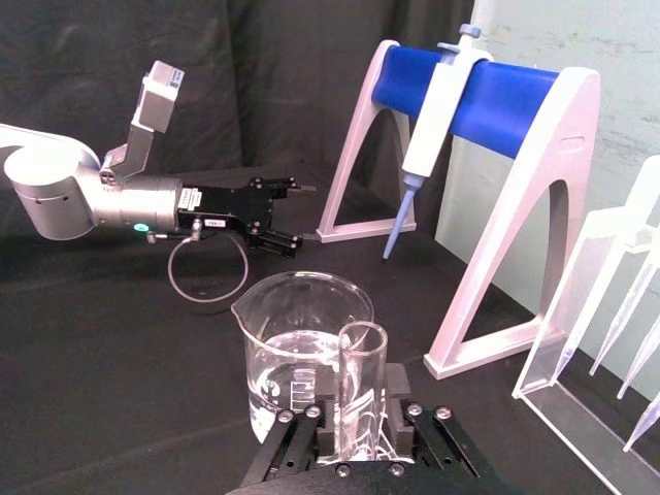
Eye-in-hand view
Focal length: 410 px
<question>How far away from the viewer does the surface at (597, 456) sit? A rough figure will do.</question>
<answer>Approximately 13 inches.</answer>
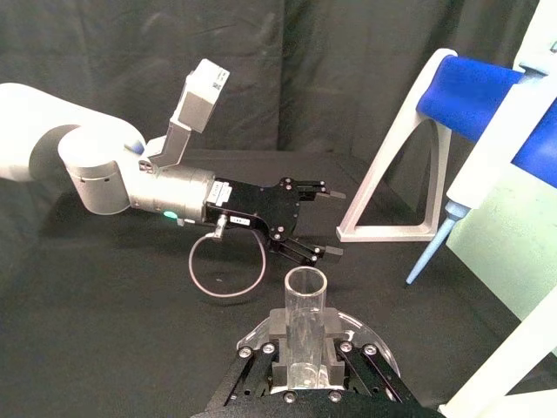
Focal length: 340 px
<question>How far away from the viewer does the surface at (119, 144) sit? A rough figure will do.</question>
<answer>Approximately 14 inches.</answer>
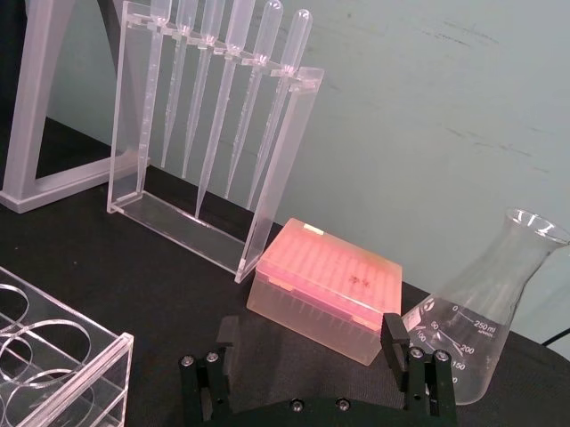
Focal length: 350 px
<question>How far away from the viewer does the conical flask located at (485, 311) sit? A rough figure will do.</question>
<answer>Approximately 10 inches.</answer>
